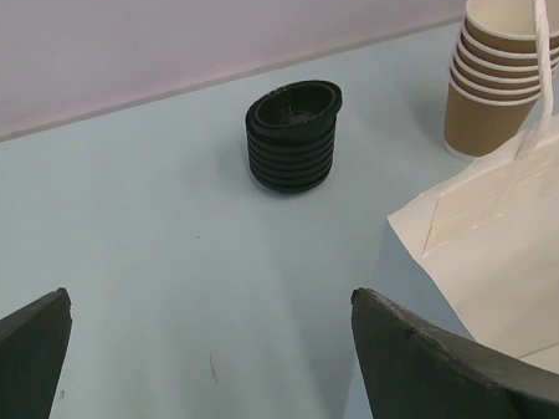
After going 40 millimeters forward, am I still short of the bag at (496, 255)? Return JSON.
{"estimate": true}
How far left or right of the fingertips is the bag, in millimetres? Return JSON. Count left as positive.
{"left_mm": -154}
